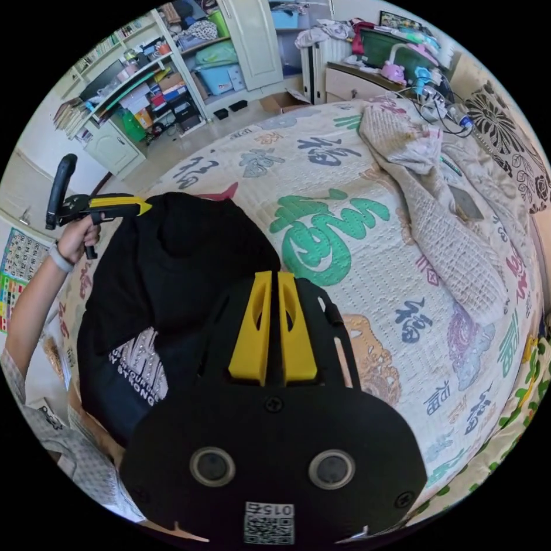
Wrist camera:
Seen from the camera, the spot at pixel <223, 365> lies at a depth of 0.060 m.
The spot at pixel <395, 369> and the spot at pixel <349, 188> differ in depth, and the closer of them is the spot at pixel <395, 369>.
Of the spot at pixel <259, 220> and the spot at pixel <360, 338>, the one farther from the camera is the spot at pixel <259, 220>.
The distance from the camera to the spot at pixel <390, 158> is 0.216 m.
The distance from the camera to the spot at pixel <420, 248> is 0.204 m.
